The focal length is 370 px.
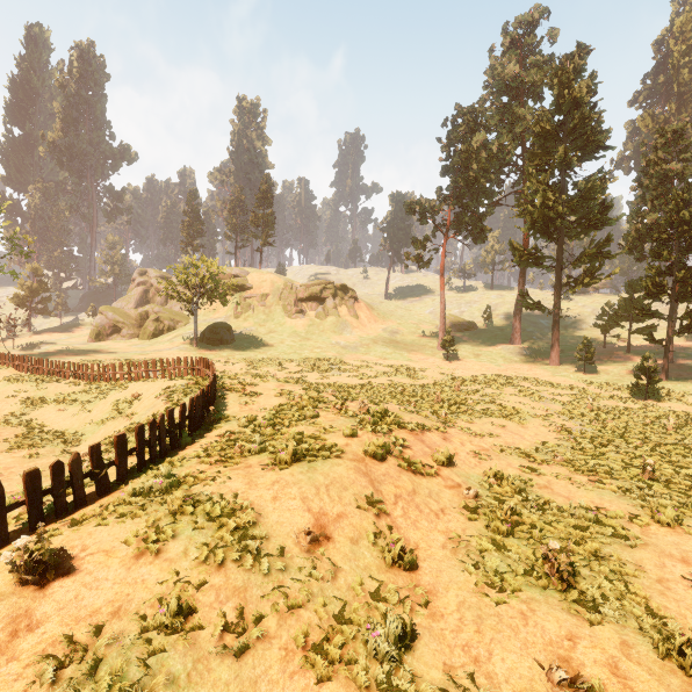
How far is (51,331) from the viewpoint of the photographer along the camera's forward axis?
61.2 meters

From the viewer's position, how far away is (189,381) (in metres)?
19.5

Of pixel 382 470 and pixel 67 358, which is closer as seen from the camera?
pixel 382 470

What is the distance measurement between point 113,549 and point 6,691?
6.91 feet

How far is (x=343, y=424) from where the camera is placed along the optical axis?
1264 centimetres

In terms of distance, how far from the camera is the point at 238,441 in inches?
447

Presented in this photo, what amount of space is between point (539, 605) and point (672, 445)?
14.7 meters

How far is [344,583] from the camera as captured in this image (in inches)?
257

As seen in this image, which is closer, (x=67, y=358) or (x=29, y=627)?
(x=29, y=627)

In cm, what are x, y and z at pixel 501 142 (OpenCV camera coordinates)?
(1820, -2392, 4332)

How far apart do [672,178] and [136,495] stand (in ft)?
163

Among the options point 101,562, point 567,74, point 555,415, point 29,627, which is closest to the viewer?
point 29,627

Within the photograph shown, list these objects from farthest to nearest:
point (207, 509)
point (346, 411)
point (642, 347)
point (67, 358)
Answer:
1. point (642, 347)
2. point (67, 358)
3. point (346, 411)
4. point (207, 509)

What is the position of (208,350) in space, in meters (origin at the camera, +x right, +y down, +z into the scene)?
(-15.25, 0.46, 41.15)

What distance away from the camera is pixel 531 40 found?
150 ft

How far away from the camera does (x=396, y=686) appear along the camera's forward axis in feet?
15.9

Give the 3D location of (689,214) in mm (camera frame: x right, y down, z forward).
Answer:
(27703, -10636, 29926)

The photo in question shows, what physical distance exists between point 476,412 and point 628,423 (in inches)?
338

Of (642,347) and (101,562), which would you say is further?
(642,347)

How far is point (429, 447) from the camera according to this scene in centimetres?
1293

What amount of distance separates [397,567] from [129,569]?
184 inches

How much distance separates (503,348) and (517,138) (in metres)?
27.9

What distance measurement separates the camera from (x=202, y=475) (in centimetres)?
883
